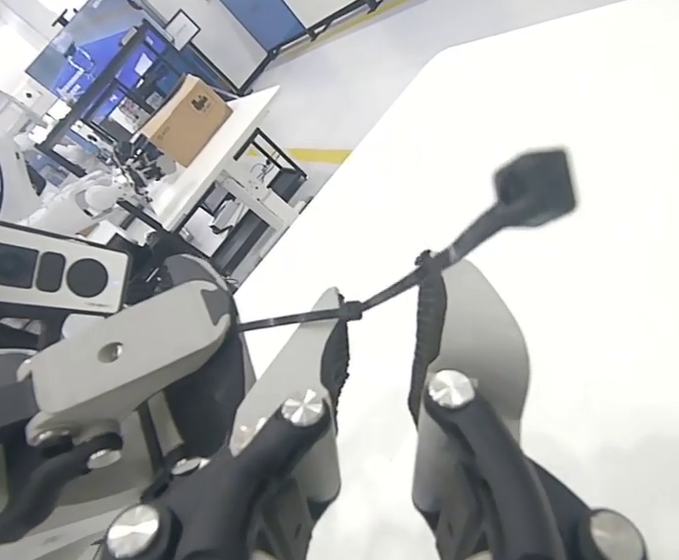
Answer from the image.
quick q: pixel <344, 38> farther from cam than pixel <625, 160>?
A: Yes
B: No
A: Yes
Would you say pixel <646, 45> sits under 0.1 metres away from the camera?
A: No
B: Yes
A: No
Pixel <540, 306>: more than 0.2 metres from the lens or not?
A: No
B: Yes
B: Yes
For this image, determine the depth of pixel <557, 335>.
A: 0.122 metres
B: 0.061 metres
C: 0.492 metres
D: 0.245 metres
D: 0.245 metres
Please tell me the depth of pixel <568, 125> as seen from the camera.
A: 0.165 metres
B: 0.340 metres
B: 0.340 metres
